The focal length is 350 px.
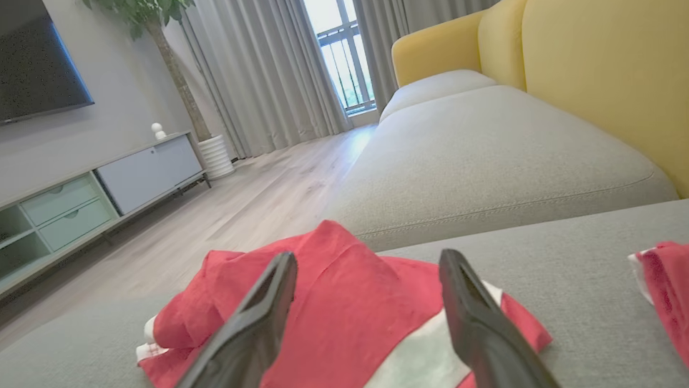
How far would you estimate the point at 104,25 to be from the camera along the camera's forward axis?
2.897m

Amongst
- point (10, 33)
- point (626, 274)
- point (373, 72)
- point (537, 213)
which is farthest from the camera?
point (373, 72)

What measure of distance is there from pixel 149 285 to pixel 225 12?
3.008 m

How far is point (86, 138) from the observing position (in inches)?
99.61

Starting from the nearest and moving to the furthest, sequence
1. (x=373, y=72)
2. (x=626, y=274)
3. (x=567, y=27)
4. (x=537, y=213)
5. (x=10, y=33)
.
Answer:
(x=626, y=274)
(x=537, y=213)
(x=567, y=27)
(x=10, y=33)
(x=373, y=72)

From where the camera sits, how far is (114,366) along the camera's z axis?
326 millimetres

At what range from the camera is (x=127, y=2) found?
9.475 ft

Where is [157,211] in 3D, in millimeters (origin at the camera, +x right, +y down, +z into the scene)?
(-1484, 144, 2865)

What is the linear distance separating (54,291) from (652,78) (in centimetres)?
247.8

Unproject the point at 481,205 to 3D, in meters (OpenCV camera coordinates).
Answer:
(0.200, 0.016, 0.507)

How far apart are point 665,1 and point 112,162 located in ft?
8.458

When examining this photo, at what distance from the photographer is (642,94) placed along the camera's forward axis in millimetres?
545

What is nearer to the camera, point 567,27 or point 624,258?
point 624,258

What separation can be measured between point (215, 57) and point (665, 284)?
13.625 ft

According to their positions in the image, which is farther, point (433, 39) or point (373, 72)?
point (373, 72)

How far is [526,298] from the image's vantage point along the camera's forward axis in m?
0.241

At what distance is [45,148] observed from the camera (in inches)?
89.07

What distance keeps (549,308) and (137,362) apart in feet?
1.142

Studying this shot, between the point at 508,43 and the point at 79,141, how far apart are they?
266.7cm

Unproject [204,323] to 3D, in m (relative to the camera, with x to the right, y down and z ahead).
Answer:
(-0.106, 0.099, 0.264)

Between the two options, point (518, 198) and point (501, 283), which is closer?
point (501, 283)

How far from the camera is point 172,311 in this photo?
278 mm

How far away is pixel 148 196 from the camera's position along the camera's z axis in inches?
96.15
